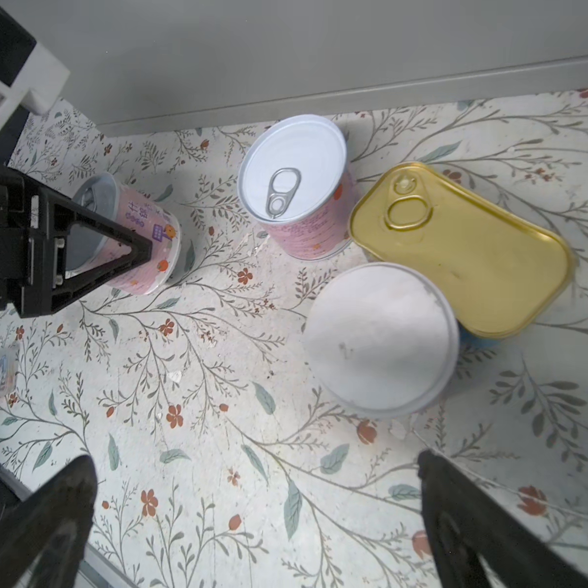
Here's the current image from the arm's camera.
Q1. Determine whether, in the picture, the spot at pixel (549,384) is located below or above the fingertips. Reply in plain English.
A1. In the picture, the spot at pixel (549,384) is above the fingertips.

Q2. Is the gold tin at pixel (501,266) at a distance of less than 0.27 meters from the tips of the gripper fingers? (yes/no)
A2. Yes.

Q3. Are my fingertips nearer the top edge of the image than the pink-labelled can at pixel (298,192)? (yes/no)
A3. No.

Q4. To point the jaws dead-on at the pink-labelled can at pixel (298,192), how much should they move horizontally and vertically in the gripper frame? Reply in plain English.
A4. Move 0.027 meters to the right and 0.043 meters up.

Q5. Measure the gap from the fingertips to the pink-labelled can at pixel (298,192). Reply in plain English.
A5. Distance from the fingertips to the pink-labelled can at pixel (298,192): 0.156 meters.

